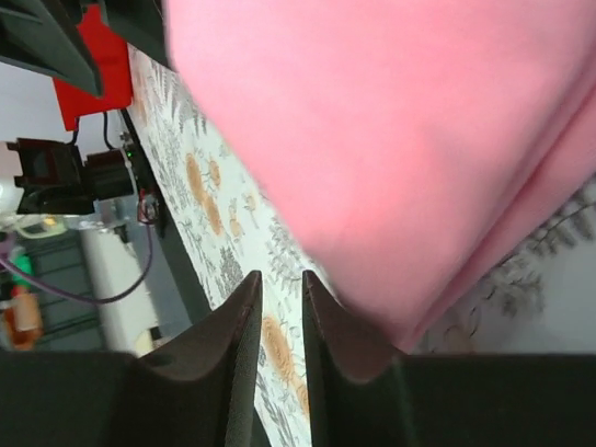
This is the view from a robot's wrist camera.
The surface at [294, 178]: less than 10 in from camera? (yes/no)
Yes.
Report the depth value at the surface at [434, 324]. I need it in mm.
~126 mm.
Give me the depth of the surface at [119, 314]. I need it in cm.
~261.1 cm.
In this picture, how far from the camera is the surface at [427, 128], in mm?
~85 mm.
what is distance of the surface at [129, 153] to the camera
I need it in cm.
~53.9 cm.
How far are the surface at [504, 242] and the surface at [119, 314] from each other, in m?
~2.823 m.
